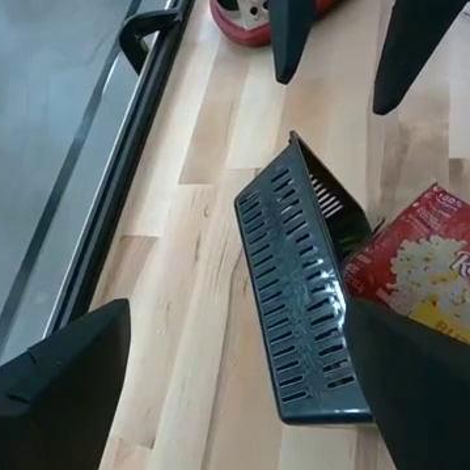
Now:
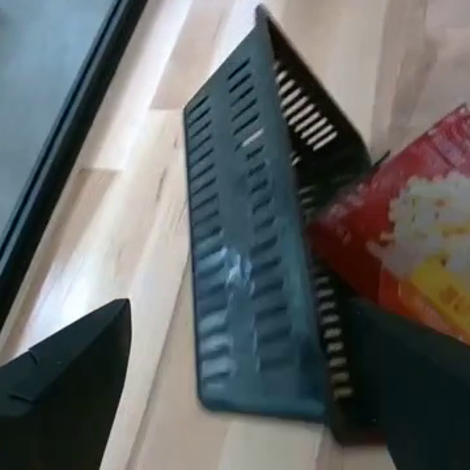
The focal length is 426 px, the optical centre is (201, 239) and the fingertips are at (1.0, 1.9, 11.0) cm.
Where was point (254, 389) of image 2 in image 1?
[323, 403]
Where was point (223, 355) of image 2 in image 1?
[298, 381]
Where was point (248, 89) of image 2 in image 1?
[290, 191]
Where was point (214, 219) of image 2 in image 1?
[275, 285]
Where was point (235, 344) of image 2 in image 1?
[306, 372]
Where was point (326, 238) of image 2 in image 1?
[349, 290]
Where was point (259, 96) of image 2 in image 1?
[301, 197]
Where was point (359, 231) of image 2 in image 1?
[369, 282]
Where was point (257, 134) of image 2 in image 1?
[303, 225]
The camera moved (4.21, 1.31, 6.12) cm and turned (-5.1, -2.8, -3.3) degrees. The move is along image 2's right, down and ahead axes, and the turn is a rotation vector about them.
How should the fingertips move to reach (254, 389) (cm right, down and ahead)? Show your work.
Match in image 1: (323, 403)
Lens distortion: small
With the camera's turn undone = (323, 403) rotated by (5.1, 2.8, 3.3) degrees = (333, 370)
Disparity in x = 333 − 254 = 79 px
Pixels from centre = 333 − 201 = 132 px
Depth = (focal length × move right − pixels from centre × move ahead) / disparity = (426 × 4.21 − 132 × 6.12) / 79 = (1793.46 − 807.84) / 79 = 985.62 / 79 = 12.5 cm
Right of the camera = (x − centre x) × depth / focal length = (254 − 201) × 12.5 / 426 = 1.6 cm
Down from the camera = (y − centre y) × depth / focal length = (389 − 239) × 12.5 / 426 = 4.4 cm
Offset = (right, down, depth) − fingertips = (1.6, 4.4, 12.5) − (1.0, 1.9, 11.0) = (0.6, 2.5, 1.5) cm
If I closed now, would that point be between the fingertips? no
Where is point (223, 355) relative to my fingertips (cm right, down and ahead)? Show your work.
Match in image 1: (298, 381)
Lens distortion: small
With the camera's turn undone = (298, 381) rotated by (5.1, 2.8, 3.3) degrees = (310, 347)
Disparity in x = 310 − 223 = 87 px
Pixels from centre = 310 − 201 = 109 px
Depth = (focal length × move right − pixels from centre × move ahead) / disparity = (426 × 4.21 − 109 × 6.12) / 87 = (1793.46 − 667.08) / 87 = 1126.38 / 87 = 12.9 cm
Right of the camera = (x − centre x) × depth / focal length = (223 − 201) × 12.9 / 426 = 0.7 cm
Down from the camera = (y − centre y) × depth / focal length = (355 − 239) × 12.9 / 426 = 3.5 cm
Offset = (right, down, depth) − fingertips = (0.7, 3.5, 12.9) − (1.0, 1.9, 11.0) = (-0.3, 1.6, 1.9) cm
If I closed now, would that point be between the fingertips? no
